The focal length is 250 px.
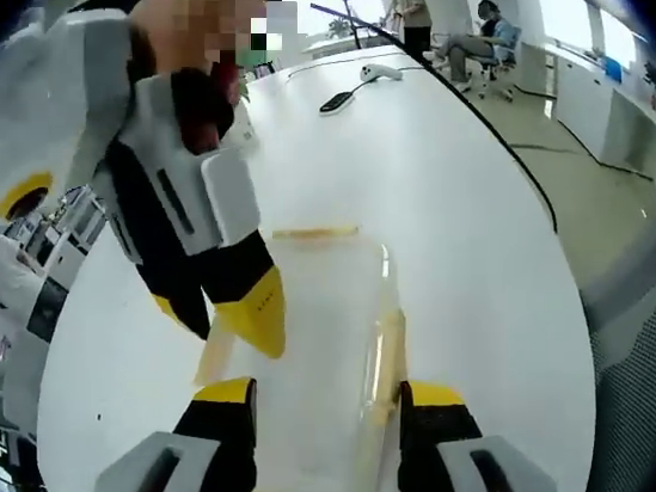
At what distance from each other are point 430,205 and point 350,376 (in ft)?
0.632

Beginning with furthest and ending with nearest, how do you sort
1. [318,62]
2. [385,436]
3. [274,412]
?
[318,62] > [274,412] > [385,436]

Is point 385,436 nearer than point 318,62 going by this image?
Yes

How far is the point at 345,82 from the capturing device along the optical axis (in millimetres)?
670

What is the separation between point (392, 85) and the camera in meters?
0.557

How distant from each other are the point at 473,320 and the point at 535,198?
18.1 centimetres

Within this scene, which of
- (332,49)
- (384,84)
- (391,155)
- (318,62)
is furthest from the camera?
(332,49)

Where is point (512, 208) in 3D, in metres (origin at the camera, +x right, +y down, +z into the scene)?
(0.202, -0.046, 0.223)

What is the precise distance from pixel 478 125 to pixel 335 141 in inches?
10.00

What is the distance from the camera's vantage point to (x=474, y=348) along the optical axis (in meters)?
0.158

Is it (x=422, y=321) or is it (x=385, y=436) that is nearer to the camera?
(x=385, y=436)

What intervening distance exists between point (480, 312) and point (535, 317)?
0.175 ft

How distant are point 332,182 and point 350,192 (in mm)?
39

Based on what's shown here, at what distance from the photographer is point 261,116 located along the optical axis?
0.669 m

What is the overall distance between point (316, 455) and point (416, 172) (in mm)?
321

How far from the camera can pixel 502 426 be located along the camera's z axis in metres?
0.111

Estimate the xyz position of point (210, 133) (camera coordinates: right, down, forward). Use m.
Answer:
(-0.042, -0.041, 0.078)

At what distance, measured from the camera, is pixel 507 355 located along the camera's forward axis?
0.144m

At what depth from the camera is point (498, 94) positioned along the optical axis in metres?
2.163

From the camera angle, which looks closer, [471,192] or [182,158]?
[182,158]

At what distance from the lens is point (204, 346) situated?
22.0cm

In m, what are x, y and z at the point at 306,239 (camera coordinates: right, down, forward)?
(-0.024, -0.007, 0.282)

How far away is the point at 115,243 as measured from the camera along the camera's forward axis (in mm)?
523
